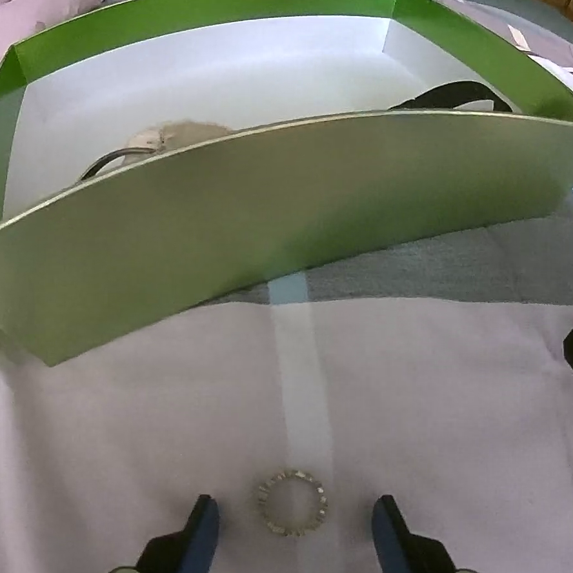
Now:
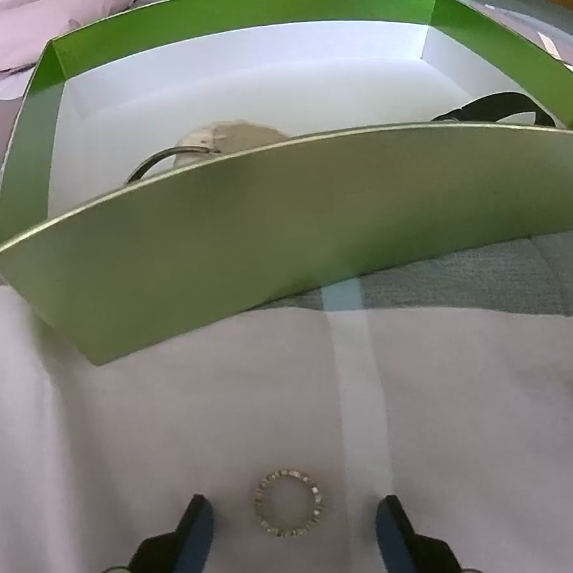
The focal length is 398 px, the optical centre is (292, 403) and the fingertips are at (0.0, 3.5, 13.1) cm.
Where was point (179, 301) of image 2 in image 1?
[125, 299]
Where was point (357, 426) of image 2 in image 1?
[299, 418]
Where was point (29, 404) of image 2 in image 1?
out of view
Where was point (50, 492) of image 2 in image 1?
[6, 492]
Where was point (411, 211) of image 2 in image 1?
[358, 203]
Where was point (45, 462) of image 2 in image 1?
[1, 464]
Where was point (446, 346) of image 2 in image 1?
[391, 336]
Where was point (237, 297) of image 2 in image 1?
[182, 294]
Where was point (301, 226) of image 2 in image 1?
[243, 222]
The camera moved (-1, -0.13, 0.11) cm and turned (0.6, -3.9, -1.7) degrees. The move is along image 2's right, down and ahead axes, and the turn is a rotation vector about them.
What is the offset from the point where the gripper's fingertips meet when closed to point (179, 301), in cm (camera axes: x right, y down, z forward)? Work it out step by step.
Match in image 1: (125, 299)
Lens distortion: too large to triangulate
Depth by eye ≈ 12.5 cm
Right of the camera ≈ -3.8 cm
Down from the camera ≈ -3.4 cm
Offset = (right, down, depth) - fingertips = (-3.8, -3.4, 12.5) - (0.0, 3.5, 13.1) = (-3.8, -6.9, -0.6) cm
Between the fingers? no
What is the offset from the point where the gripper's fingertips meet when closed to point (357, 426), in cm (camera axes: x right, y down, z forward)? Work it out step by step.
Match in image 1: (299, 418)
Lens distortion: small
With the camera's turn undone = (299, 418) rotated by (-0.6, 3.9, 1.7) degrees = (326, 423)
Disparity in x = 326 - 357 = -31 px
Pixels from centre = 326 - 292 = 34 px
Depth = (focal length × move right - pixels from centre × move ahead) / disparity = (398 × (-1) - 34 × 0.11) / (-31) = (-398 - 3.74) / (-31) = -401.74 / (-31) = 13.0 cm
Right of the camera = (x - centre x) × depth / focal length = (357 - 292) × 13.0 / 398 = 2.1 cm
Down from the camera = (y - centre y) × depth / focal length = (426 - 403) × 13.0 / 398 = 0.8 cm
Offset = (right, down, depth) - fingertips = (2.1, 0.8, 13.0) - (0.0, 3.5, 13.1) = (2.1, -2.7, -0.1) cm
Between the fingers? no
